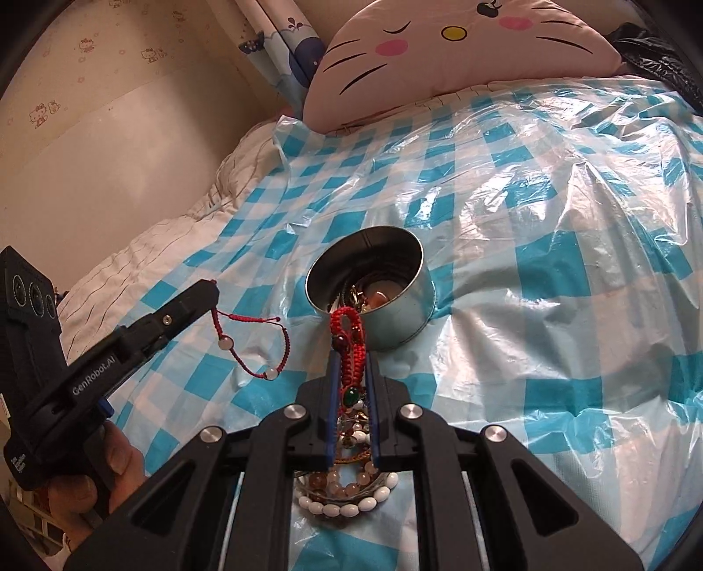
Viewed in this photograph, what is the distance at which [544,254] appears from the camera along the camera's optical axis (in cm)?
16.4

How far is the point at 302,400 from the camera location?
84mm

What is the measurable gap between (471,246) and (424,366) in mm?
116

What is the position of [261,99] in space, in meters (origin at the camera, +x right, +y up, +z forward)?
(-0.437, 0.931, 0.991)

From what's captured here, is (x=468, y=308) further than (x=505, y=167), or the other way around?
(x=505, y=167)

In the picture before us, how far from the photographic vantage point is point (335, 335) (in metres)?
0.126

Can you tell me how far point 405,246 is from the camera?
0.726ft

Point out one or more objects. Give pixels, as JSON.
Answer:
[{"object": "metal tin", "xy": [374, 290]}, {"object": "pink cat pillow", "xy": [448, 48]}]

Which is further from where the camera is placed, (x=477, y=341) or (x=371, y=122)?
(x=371, y=122)

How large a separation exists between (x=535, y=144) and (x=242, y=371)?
17.86 inches

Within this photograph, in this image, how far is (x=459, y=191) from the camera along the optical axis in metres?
0.279

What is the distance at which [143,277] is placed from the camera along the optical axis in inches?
14.74

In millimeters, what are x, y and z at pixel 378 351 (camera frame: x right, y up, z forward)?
(19, -44, 207)

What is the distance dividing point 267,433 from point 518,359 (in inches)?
5.84

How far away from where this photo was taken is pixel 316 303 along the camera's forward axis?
215mm

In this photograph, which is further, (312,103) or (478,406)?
(312,103)

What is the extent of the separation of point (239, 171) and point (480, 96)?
2.340ft

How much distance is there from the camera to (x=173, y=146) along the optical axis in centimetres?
68.4
